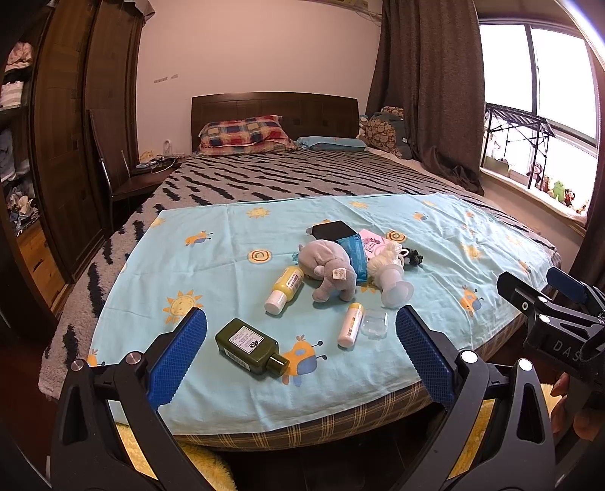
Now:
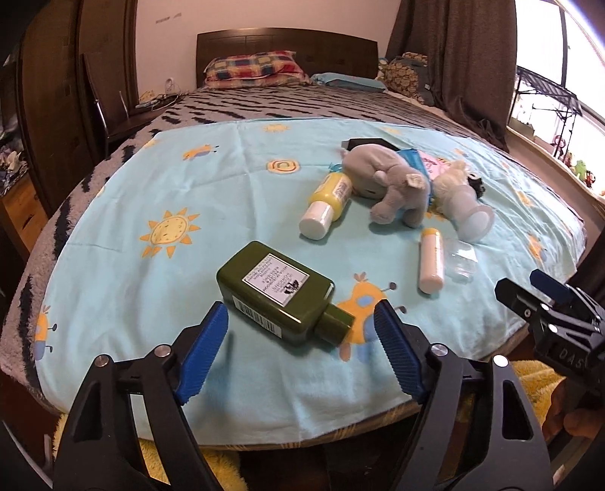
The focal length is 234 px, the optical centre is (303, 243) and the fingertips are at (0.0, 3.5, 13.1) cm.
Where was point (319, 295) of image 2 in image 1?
[267, 348]
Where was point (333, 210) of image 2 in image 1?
[286, 296]
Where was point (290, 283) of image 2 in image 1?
[253, 342]
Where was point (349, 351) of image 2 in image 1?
[288, 379]
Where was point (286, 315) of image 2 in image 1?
[250, 358]
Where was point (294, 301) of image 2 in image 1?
[254, 351]
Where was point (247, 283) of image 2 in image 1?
[231, 342]
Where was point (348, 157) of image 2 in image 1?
[302, 253]
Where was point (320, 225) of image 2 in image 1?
[276, 307]
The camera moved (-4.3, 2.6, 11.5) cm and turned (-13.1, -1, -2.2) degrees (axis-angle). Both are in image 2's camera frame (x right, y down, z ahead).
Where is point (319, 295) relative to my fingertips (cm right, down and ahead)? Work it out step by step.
Same point in image 1: (267, 348)
Lens distortion: too large to triangulate
Depth by eye ≈ 12.3 cm
Right of the camera = (x − centre x) × depth / focal length = (319 − 303) × 12.3 / 234 = 0.8 cm
Down from the camera = (y − centre y) × depth / focal length = (295 − 243) × 12.3 / 234 = 2.7 cm
From the fingertips = (right, down, depth) − fingertips = (0.8, 2.7, 12.3) − (0.0, 3.5, 13.1) = (0.8, -0.8, -0.8) cm
Between the fingers? yes
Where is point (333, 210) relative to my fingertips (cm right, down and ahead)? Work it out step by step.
Same point in image 1: (286, 296)
Lens distortion: small
Corrected for the turn = (286, 296) rotated by (13.1, 1, 2.2) degrees = (290, 241)
Shift in x = 290 − 333 = -43 px
Pixels from centre = 290 − 303 = -13 px
Depth = (focal length × move right − pixels from centre × move ahead) / shift = (234 × (-4.3) − (-13) × 11.5) / (-43) = (-1006.2 − (-149.5)) / (-43) = -856.7 / (-43) = 19.9 cm
Right of the camera ≈ 2.7 cm
Down from the camera ≈ -2.9 cm
From the fingertips = (right, down, depth) − fingertips = (2.7, -2.9, 19.9) − (0.0, 3.5, 13.1) = (2.7, -6.4, 6.8) cm
Between the fingers? no
